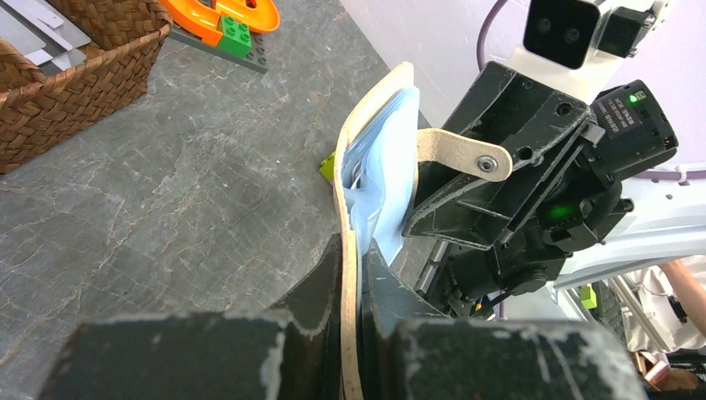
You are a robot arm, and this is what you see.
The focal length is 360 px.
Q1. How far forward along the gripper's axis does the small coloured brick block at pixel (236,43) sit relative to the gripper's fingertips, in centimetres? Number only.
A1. 28.9

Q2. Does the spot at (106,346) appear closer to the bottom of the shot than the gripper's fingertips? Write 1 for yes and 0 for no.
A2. 1

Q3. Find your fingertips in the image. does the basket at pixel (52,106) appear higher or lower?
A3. higher

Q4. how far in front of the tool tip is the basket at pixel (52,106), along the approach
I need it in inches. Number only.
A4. 3.5

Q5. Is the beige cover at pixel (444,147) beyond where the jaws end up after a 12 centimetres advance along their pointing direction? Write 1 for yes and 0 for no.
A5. 0

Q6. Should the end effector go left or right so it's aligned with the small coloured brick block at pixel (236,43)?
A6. left

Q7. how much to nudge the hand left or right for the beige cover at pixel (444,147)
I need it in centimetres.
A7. right by 4.9

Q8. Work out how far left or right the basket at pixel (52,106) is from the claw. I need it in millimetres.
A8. left by 168

